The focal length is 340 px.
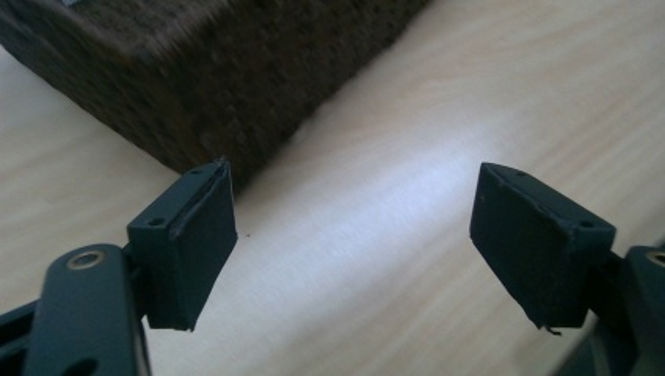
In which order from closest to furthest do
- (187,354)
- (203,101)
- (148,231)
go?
(148,231)
(203,101)
(187,354)

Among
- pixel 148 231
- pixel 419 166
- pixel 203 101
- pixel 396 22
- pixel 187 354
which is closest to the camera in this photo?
pixel 148 231

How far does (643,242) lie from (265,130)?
254 millimetres

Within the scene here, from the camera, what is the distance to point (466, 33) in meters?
0.30

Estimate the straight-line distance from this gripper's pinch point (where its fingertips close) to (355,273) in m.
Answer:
0.11

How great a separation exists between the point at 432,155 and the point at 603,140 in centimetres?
13.1

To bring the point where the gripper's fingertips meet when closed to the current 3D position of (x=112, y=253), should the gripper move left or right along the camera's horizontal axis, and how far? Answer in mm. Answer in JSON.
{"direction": "left", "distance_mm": 55}

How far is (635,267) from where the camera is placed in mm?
64

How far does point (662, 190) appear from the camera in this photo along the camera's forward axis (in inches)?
9.29

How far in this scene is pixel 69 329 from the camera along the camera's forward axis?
0.171 ft

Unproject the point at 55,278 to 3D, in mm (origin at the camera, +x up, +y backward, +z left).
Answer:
(-17, -62, 51)

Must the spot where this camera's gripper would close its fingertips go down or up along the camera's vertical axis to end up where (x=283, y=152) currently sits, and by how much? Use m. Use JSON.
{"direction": "up", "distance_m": 0.028}

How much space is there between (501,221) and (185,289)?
0.08m

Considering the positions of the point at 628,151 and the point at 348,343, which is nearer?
the point at 348,343

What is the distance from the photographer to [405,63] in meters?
0.29

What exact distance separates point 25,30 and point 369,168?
0.23 meters

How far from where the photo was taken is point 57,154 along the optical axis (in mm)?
248

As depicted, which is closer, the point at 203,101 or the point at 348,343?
the point at 203,101

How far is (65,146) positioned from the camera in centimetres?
25.1

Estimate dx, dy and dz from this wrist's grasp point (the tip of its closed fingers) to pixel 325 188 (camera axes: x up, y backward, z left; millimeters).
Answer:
(2, -122, 15)

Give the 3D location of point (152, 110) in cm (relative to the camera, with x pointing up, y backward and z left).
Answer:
(3.9, -16.7, 8.9)

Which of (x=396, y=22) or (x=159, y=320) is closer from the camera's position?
(x=159, y=320)

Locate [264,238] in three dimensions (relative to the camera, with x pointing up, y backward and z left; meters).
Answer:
(-0.032, -0.218, 0.044)

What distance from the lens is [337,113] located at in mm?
262

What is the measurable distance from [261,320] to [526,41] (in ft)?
1.03

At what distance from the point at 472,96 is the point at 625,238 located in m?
0.14

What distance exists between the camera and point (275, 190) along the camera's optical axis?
234 mm
